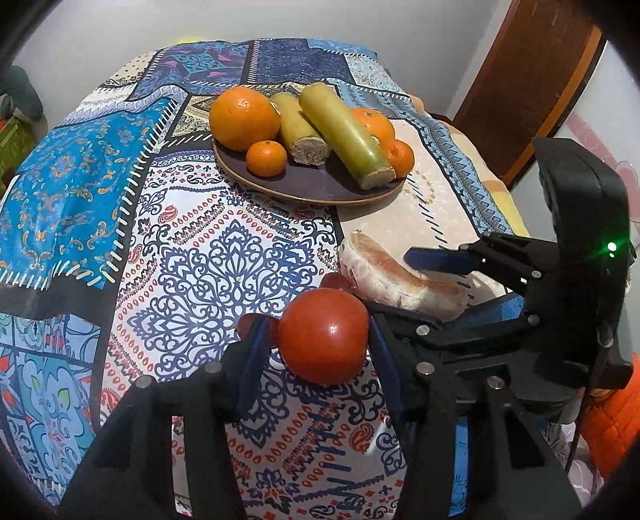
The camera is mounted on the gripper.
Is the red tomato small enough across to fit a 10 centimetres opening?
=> yes
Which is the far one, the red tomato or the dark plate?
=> The dark plate is deeper.
